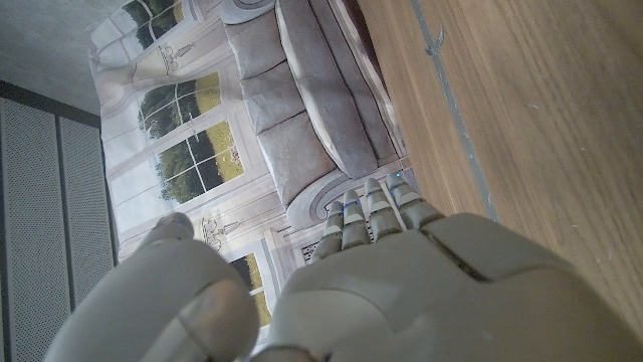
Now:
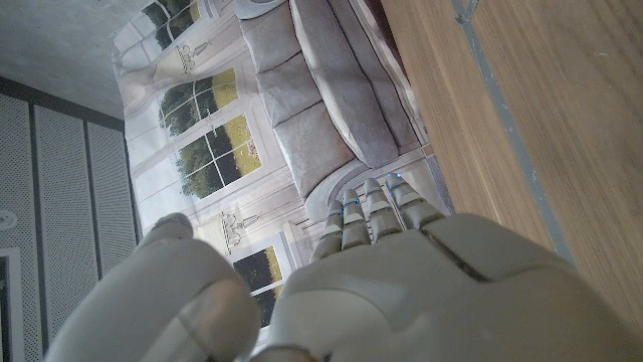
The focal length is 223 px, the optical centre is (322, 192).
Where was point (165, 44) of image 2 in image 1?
[146, 44]
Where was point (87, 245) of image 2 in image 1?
[57, 248]
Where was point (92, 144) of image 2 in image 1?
[65, 140]
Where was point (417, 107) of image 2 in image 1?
[396, 121]
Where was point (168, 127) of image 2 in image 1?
[148, 129]
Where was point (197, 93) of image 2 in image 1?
[179, 96]
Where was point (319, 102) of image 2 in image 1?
[303, 111]
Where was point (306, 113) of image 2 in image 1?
[290, 122]
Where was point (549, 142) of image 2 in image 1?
[499, 172]
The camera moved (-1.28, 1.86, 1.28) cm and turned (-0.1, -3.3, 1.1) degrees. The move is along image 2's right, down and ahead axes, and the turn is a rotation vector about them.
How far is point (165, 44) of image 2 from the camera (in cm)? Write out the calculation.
In image 1: (146, 44)
Lens distortion: small, but non-square pixels can throw off triangulation
Depth: about 75.4 cm
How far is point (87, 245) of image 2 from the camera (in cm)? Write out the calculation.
In image 1: (57, 248)
Lens distortion: small
Corrected for the turn = (57, 248) rotated by (0.1, 3.3, -1.1) degrees = (87, 249)
Parallax in y = 249 - 245 = 4 px, too small to triangulate
Depth: about 105.4 cm
